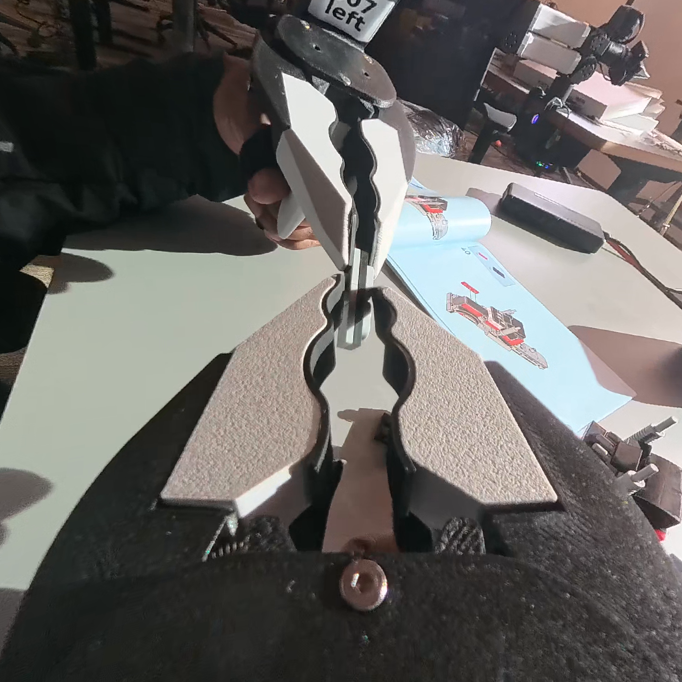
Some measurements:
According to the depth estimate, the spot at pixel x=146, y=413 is 18.3 centimeters from the camera.
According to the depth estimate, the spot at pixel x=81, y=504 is 6.8 centimeters from the camera.
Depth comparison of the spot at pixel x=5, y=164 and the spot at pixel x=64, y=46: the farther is the spot at pixel x=64, y=46.
